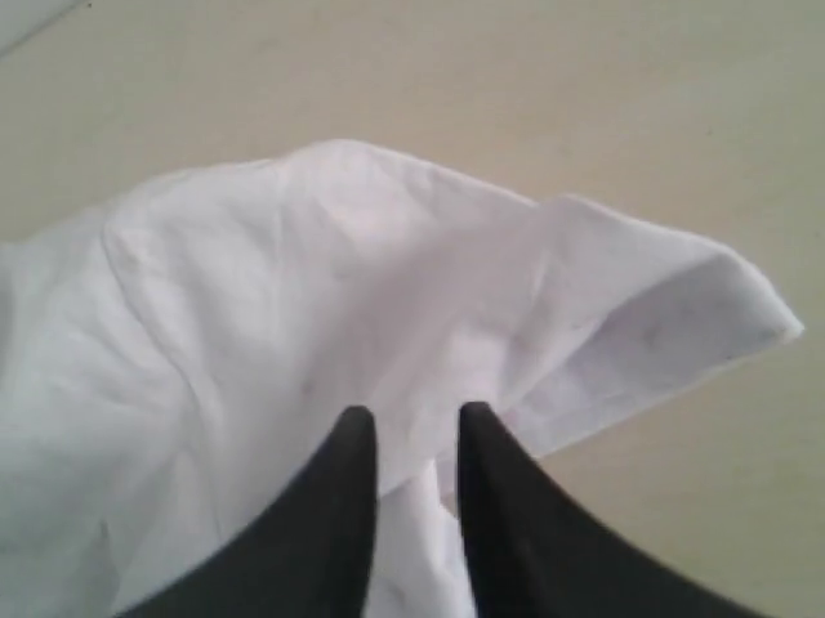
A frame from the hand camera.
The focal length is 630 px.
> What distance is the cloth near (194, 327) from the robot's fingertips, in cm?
around 10.2 cm
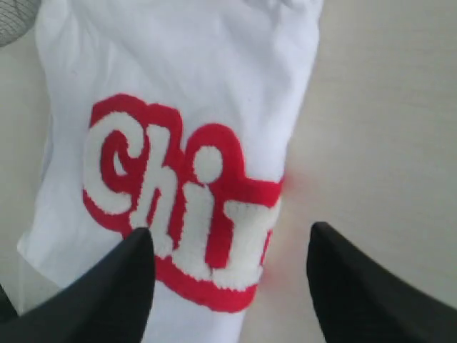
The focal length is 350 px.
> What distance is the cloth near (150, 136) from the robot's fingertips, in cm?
around 12.8 cm
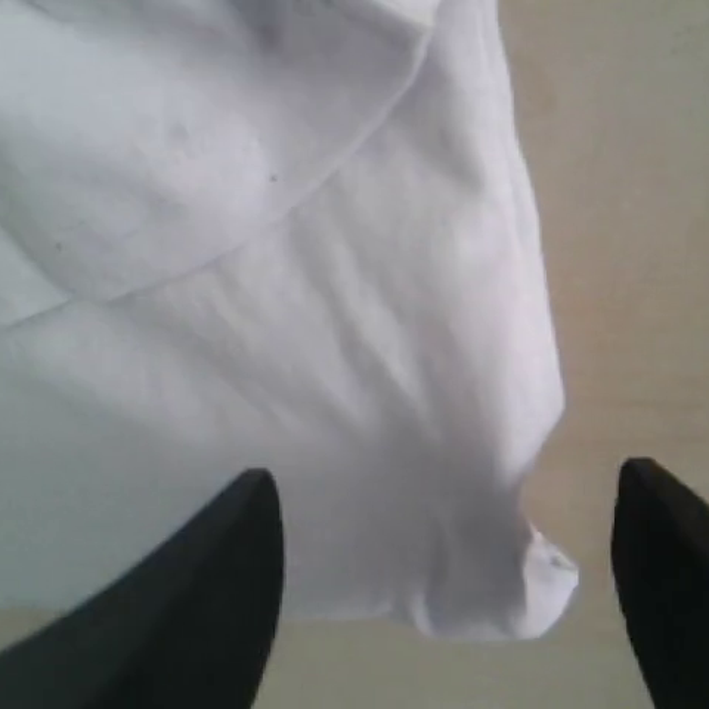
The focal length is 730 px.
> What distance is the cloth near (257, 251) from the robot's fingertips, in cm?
around 6.5 cm
